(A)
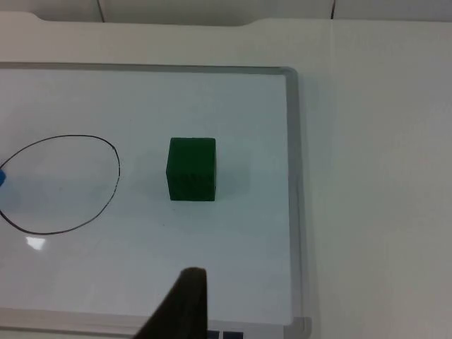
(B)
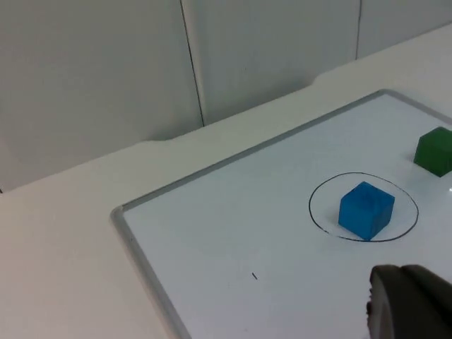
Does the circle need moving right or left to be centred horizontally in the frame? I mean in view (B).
left
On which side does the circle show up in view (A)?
left
